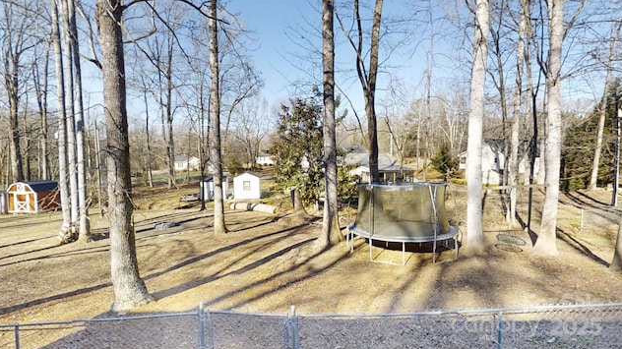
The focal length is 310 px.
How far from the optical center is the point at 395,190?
789 centimetres

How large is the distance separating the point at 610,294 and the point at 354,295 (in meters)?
4.35

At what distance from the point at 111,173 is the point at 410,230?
628 centimetres

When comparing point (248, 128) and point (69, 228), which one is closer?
point (69, 228)

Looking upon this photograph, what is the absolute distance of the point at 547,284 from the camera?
5651mm

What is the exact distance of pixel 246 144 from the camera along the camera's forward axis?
131 feet

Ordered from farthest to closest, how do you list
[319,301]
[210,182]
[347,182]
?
[210,182] → [347,182] → [319,301]

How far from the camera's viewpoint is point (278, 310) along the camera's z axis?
5.11 m

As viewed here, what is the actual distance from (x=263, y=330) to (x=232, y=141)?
39050 millimetres

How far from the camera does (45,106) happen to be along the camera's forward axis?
76.5 feet

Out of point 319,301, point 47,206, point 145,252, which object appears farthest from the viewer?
point 47,206

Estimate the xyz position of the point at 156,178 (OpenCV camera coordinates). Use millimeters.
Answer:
(-19631, 505, 39313)

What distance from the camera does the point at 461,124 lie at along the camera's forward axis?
38664mm

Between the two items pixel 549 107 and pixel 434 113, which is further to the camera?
pixel 434 113

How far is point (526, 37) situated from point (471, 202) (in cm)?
719

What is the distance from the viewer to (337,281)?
6.22 m

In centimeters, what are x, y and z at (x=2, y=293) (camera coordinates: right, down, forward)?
(-603, 233, 602)

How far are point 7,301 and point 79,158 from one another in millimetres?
4545

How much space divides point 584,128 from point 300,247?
21.5 meters

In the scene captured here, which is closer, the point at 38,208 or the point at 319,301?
the point at 319,301

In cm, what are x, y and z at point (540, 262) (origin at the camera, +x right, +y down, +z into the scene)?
(506, 195, 681)

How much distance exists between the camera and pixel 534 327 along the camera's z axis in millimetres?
4385

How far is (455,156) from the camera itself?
103ft
